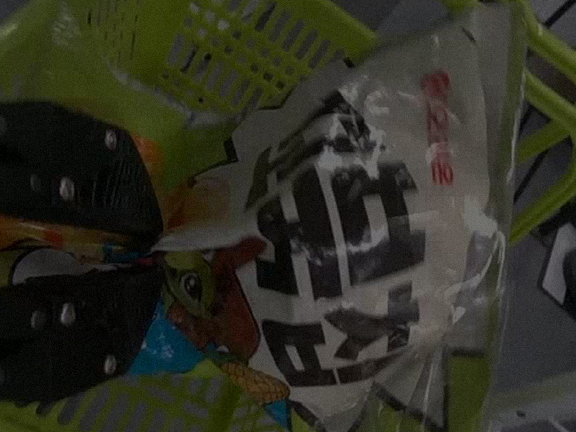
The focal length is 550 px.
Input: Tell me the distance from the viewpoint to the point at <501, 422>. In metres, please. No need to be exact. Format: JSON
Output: {"result_m": 0.3}
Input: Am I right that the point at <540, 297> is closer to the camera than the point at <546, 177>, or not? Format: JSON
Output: {"result": true}
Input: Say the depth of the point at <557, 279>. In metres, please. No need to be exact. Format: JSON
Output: {"result_m": 1.9}
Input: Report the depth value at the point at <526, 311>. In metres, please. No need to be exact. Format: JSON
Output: {"result_m": 1.8}
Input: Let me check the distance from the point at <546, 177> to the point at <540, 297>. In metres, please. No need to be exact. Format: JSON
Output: {"result_m": 0.6}
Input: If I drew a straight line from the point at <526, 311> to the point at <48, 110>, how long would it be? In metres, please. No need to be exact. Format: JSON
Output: {"result_m": 1.9}
